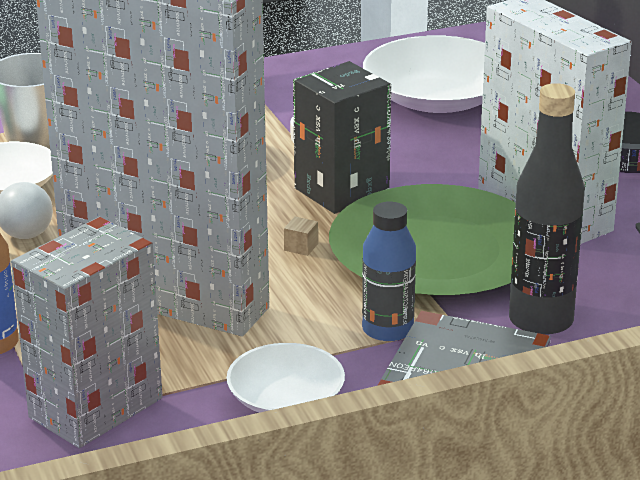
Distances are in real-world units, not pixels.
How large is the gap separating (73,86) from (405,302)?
1.151 feet

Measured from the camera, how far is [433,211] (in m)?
1.756

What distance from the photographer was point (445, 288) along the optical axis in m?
1.617

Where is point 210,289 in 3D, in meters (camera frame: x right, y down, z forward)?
(-0.099, 0.045, 1.561)

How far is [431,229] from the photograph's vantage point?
1729 mm

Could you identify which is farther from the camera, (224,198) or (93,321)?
(224,198)

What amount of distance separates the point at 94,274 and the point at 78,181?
0.218 m

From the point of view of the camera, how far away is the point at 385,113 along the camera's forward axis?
5.737 ft

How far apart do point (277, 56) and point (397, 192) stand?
39.4cm

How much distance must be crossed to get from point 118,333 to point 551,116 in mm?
412

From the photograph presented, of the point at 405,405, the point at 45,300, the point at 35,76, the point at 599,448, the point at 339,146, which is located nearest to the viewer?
the point at 405,405

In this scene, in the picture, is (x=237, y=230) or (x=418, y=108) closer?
(x=237, y=230)

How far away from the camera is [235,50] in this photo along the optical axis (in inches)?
56.31

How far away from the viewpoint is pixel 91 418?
56.24 inches

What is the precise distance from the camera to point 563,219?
59.76 inches

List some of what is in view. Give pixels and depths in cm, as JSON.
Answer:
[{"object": "bottle", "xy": [548, 222], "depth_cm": 151.8}, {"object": "bowl", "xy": [431, 72], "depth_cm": 204.4}]

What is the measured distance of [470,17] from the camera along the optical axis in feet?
12.739

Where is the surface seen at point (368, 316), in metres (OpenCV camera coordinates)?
(0.044, 0.069, 1.562)
